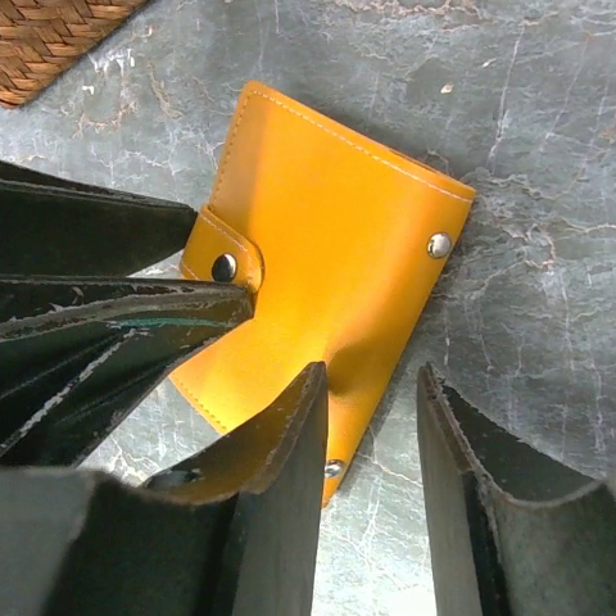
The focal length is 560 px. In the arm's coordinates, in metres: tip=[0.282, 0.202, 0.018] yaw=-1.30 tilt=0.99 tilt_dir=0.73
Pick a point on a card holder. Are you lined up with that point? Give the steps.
Card holder: pixel (330, 223)
Spot straight below the gripper: (372, 372)
Error right in the image ≈ -0.010 m
Error up in the image ≈ 0.040 m
Image right, in the arm's axes = (cos(yaw), sin(yaw)) = (cos(-1.30), sin(-1.30)) = (0.267, -0.964)
Image up, in the arm's axes = (-sin(yaw), cos(yaw)) = (0.964, 0.267)
Move = error right * image right + error up * image up = -0.010 * (0.267, -0.964) + 0.040 * (0.964, 0.267) = (0.036, 0.020) m
Target = tip + move = (0.282, 0.202) + (0.036, 0.020) = (0.318, 0.222) m
Length of the move = sqrt(0.036^2 + 0.020^2) = 0.041 m
Lined up (within 0.02 m)? 0.041 >= 0.02, so no
